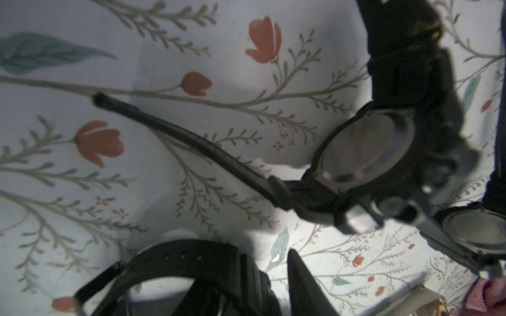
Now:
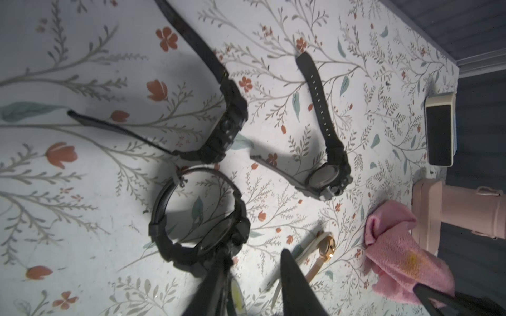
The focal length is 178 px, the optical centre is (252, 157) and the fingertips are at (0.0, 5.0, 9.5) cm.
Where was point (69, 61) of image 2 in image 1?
out of view
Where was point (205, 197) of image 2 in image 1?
[295, 229]
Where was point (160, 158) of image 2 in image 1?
[245, 166]
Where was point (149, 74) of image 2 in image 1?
[256, 5]
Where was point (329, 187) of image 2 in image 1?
[504, 263]
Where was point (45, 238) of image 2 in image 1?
[76, 264]
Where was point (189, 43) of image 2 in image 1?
out of view
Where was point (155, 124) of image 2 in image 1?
[249, 106]
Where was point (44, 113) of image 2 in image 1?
[71, 63]
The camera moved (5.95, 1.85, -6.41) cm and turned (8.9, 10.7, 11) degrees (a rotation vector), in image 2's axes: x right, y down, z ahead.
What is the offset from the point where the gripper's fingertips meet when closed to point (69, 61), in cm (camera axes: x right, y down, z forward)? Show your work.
In image 1: out of view, so can't triangulate
Estimated depth: about 11.6 cm
Right of the camera: about -12.0 cm
Down from the camera: about -6.0 cm
From the fingertips = (right, down, depth) - fingertips = (-12.0, -6.0, 11.6) - (0.0, 5.0, 9.5) = (-12.0, -11.0, 2.1) cm
Between the fingers? no
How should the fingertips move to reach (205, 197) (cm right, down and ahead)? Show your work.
In image 1: (295, 229)
Lens distortion: small
With the camera's turn undone = (295, 229) rotated by (-8.9, -10.7, -11) degrees = (279, 253)
Disparity in x = 279 - 205 = 74 px
Pixels from centre = 279 - 252 = 27 px
Depth = (focal length * move right - pixels from centre * move ahead) / disparity = (178 * 5.95 - 27 * (-6.41)) / 74 = (1059.1 - (-173.07)) / 74 = 1232.17 / 74 = 16.7 cm
Right of the camera: about -4.4 cm
Down from the camera: about 3.5 cm
From the fingertips = (right, down, depth) - fingertips = (-4.4, 3.5, 16.7) - (0.0, 5.0, 9.5) = (-4.4, -1.5, 7.2) cm
Between the fingers? no
